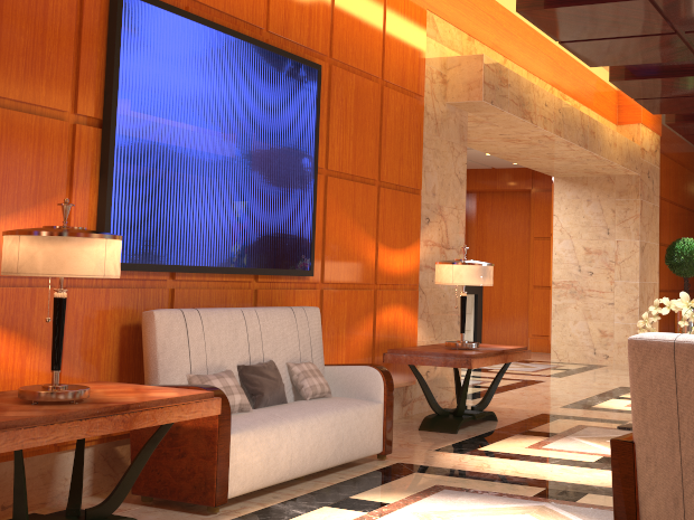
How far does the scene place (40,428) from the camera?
3.63 m

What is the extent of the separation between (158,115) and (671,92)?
7075 mm

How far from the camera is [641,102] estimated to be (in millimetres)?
11305

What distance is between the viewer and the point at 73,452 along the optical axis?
505 centimetres

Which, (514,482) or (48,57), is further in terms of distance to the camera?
(514,482)

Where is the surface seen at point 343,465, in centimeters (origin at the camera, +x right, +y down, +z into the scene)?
(-2, 123, 608)

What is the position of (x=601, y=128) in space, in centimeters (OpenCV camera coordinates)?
(319, -165, 1218)

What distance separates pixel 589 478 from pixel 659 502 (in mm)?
2373

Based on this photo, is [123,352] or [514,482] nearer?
[123,352]

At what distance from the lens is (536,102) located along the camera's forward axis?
9982 mm

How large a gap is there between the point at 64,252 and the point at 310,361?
260cm

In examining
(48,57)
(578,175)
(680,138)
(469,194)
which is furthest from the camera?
(680,138)

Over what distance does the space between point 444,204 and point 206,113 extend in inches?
142

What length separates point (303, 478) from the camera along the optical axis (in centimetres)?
558

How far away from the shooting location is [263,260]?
20.5ft

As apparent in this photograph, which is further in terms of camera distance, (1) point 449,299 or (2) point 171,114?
(1) point 449,299

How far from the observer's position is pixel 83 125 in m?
4.96

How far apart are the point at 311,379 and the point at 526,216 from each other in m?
11.2

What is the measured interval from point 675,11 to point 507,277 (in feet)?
31.4

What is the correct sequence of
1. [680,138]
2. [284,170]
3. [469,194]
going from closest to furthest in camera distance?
[284,170] < [469,194] < [680,138]

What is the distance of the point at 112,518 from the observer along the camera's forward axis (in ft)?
14.1

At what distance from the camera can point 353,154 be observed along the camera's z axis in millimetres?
7314

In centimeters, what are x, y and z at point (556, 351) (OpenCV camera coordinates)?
(310, 136, 1459)
